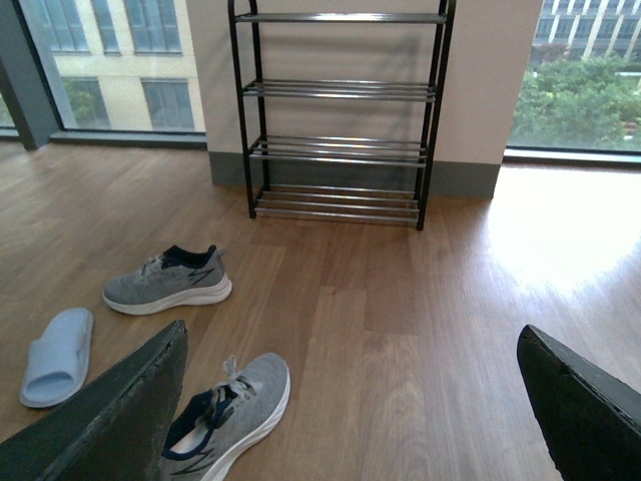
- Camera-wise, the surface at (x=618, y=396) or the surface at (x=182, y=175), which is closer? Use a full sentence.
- The nearer to the camera, of the surface at (x=618, y=396) and the surface at (x=182, y=175), is the surface at (x=618, y=396).
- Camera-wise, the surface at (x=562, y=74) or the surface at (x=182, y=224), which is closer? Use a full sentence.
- The nearer to the camera, of the surface at (x=562, y=74) and the surface at (x=182, y=224), is the surface at (x=182, y=224).
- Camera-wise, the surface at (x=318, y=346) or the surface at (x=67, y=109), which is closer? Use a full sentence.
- The nearer to the camera, of the surface at (x=318, y=346) and the surface at (x=67, y=109), is the surface at (x=318, y=346).
